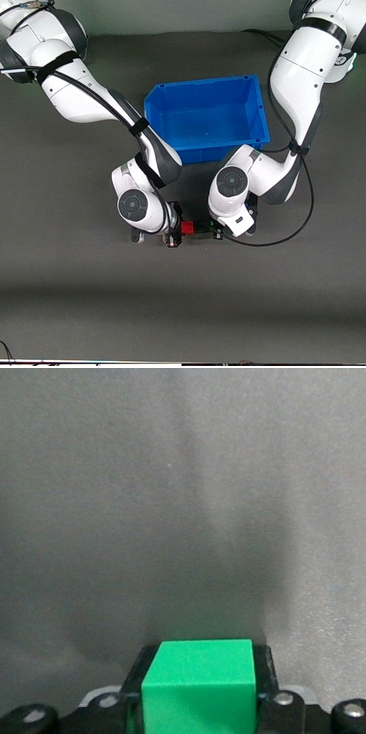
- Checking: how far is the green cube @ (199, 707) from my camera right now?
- about 4.9 in
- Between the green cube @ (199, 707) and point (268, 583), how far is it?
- about 2.2 in
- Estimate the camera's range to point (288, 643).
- about 6.4 in
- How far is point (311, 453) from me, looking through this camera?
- about 5.7 in
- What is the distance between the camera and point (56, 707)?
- about 6.8 in
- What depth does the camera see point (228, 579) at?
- about 6.2 in
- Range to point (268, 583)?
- about 6.2 in
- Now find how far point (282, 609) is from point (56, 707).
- about 3.9 in
